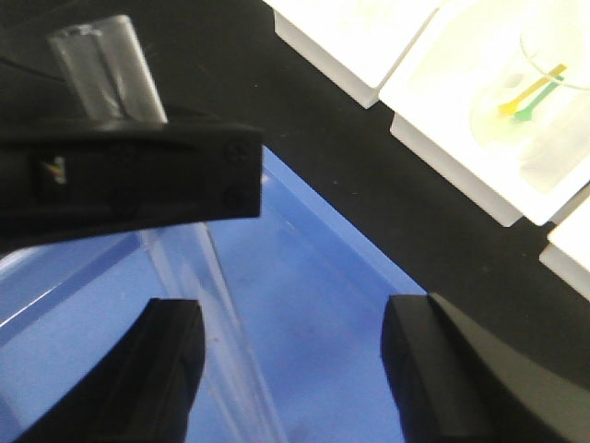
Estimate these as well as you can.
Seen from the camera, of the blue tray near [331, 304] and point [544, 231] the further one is point [544, 231].
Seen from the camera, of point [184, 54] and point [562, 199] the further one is point [184, 54].
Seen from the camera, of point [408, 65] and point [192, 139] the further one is point [408, 65].
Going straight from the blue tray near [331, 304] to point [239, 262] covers 7.8 cm.
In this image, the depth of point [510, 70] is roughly 38.1 cm.
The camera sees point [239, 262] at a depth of 35.6 cm.
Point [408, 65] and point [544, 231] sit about 18.6 cm from each other.
